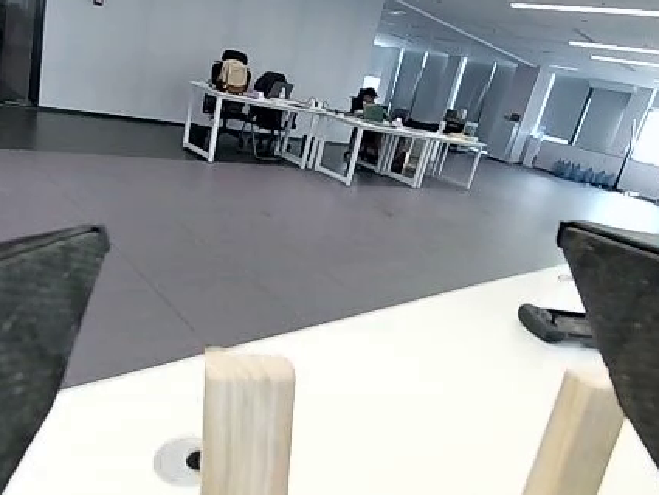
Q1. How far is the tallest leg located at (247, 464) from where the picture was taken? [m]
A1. 0.113m

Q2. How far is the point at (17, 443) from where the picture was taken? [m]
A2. 0.083m

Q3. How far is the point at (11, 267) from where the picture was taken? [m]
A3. 0.078m

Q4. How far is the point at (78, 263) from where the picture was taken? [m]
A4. 0.096m

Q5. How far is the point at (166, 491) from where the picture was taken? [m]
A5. 0.358m

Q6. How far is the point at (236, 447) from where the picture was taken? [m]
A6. 0.111m

